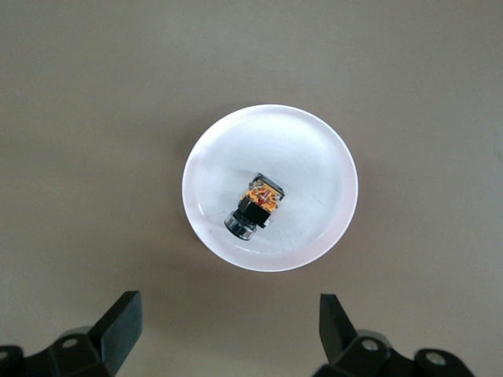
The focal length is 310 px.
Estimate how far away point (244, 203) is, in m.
0.314
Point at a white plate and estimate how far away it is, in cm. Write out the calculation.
Position in the image: (280, 141)
Endpoints: (182, 188), (357, 188)
Span in pixels = 357 - 182 = 175 px
Physical span ≈ 18.4 cm
Depth = focal length · physical span / span in pixels = 310 · 18.4 / 175 = 32.6 cm
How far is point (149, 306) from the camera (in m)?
0.384
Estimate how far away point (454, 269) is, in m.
0.360
